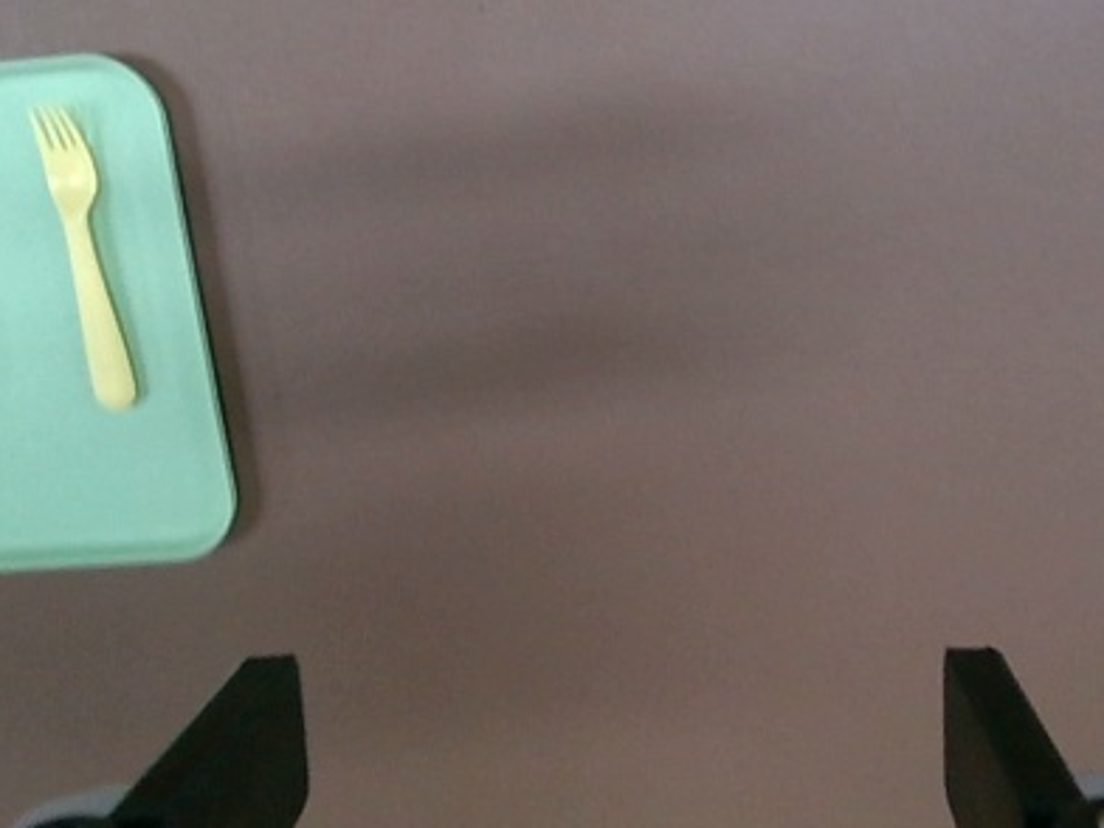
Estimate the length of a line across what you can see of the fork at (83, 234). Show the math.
True size ≈ 15.7 cm
Edges: (55, 107), (123, 409)
Size in pixels = sqrt((123 - 55)^2 + (409 - 107)^2) = 310 px
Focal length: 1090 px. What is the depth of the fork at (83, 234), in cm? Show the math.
Depth = focal length * true size / size in pixels = 1090 * 15.7 / 310 = 55.2 cm
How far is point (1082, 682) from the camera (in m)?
0.584
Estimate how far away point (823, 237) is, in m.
0.538
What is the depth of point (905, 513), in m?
0.568
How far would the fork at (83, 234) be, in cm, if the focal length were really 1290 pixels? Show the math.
Depth = focal length * true size / size in pixels = 1290 * 15.7 / 310 = 65.3 cm
